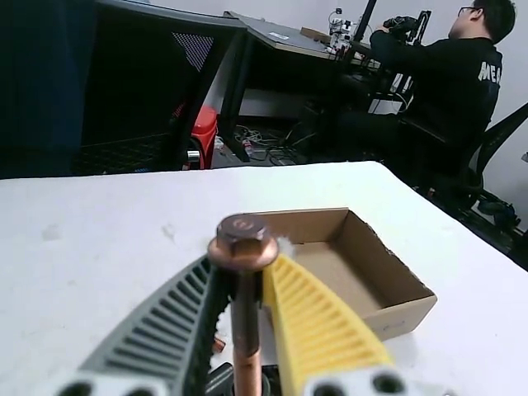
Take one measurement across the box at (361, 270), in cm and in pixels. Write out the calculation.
Physical size ≈ 16.3 cm
Edge pixels: (298, 211), (419, 323)
Size in the image = √((419 − 298)² + (323 − 211)²) = 165 px
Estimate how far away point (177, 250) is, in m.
0.382
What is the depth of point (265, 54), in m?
2.158
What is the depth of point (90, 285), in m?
0.319
